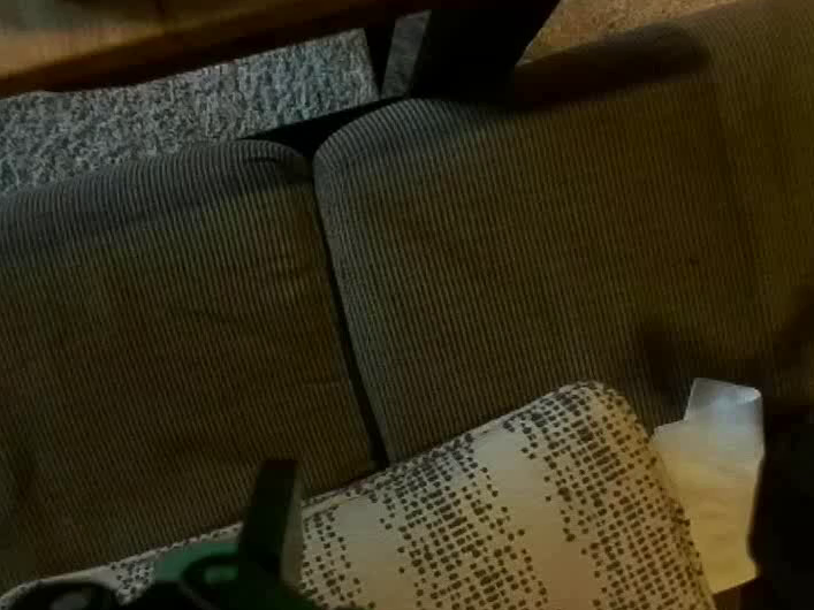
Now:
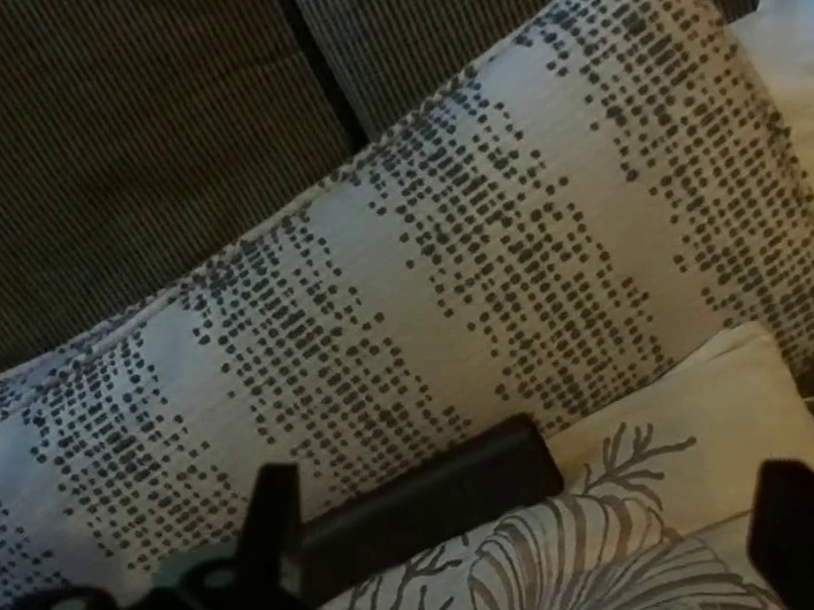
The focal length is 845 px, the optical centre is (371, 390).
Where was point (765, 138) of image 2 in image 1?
[669, 527]
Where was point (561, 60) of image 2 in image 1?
[532, 448]
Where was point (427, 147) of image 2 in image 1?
[429, 487]
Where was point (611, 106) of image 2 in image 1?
[562, 487]
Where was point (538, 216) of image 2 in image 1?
[499, 554]
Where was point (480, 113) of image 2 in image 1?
[470, 471]
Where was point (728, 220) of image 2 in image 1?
[636, 581]
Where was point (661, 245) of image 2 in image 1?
[585, 591]
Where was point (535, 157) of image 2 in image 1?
[504, 511]
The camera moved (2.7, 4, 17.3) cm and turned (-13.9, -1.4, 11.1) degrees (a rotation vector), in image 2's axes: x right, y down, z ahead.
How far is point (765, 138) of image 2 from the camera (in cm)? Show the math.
In image 1: (669, 527)
Lens distortion: small
Without the rotation = (669, 527) rotated by (13.9, 1.4, -11.1) degrees = (693, 260)
Parallax in y = 260 - 138 = 122 px
Pixels from centre = 260 - 390 = -130 px
Depth = (focal length · move down - pixels from centre · move ahead) / parallax = (845 · 4 - (-130) · 17.3) / 122 = (3380 - (-2249)) / 122 = 5629 / 122 = 46.1 cm
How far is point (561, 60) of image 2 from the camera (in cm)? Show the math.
In image 1: (532, 448)
Lens distortion: small
Without the rotation = (532, 448) rotated by (13.9, 1.4, -11.1) degrees = (545, 207)
Parallax in y = 207 - 60 = 147 px
Pixels from centre = 207 - 390 = -183 px
Depth = (focal length · move down - pixels from centre · move ahead) / parallax = (845 · 4 - (-183) · 17.3) / 147 = (3380 - (-3165.9)) / 147 = 6545.9 / 147 = 44.5 cm
